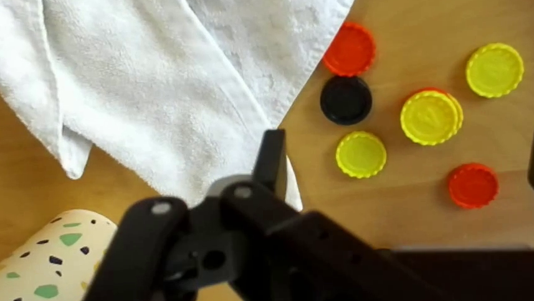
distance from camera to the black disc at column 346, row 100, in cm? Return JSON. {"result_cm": 27.5}
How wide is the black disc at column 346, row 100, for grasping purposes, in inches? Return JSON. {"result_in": 1.2}
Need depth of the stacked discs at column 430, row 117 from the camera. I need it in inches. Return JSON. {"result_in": 10.3}
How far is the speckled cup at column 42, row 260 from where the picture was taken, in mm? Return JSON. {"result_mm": 290}
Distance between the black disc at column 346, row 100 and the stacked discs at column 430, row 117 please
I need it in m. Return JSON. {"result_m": 0.050}
